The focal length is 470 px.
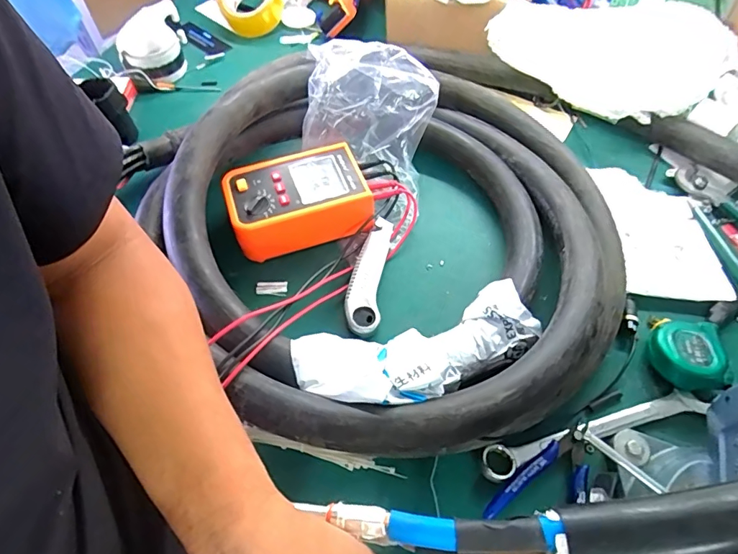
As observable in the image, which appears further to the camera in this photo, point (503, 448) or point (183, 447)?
point (503, 448)

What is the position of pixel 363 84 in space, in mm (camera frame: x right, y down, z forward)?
(-7, -245, 594)

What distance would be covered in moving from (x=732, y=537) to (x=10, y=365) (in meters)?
0.354

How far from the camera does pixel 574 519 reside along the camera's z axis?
26.0 centimetres

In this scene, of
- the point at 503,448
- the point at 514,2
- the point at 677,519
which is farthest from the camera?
the point at 514,2

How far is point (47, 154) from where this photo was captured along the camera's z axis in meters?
0.247

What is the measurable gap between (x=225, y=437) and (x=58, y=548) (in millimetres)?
88

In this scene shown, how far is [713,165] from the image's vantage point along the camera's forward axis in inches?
24.05

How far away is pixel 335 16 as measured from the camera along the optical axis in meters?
0.853

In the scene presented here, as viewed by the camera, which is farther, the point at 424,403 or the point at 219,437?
the point at 424,403

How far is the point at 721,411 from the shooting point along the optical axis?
36.4cm

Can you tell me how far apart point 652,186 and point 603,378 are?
0.967 feet

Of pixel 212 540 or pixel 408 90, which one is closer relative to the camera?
pixel 212 540

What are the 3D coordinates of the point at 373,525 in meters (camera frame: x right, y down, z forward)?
(0.003, 0.144, 0.270)

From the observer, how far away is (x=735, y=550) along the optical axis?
23.9 cm

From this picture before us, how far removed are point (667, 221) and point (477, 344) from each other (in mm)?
317

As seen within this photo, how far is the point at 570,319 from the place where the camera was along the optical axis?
0.410 m

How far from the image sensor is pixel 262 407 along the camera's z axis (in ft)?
1.200

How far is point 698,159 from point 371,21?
0.649 m

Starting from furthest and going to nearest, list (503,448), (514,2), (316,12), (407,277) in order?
(316,12) > (514,2) > (407,277) > (503,448)

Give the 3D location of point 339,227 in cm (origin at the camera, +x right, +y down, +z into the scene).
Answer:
(-3.4, -5.8, 55.2)

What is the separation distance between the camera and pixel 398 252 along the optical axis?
1.856 feet

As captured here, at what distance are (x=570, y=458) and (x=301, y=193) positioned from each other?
1.248 feet
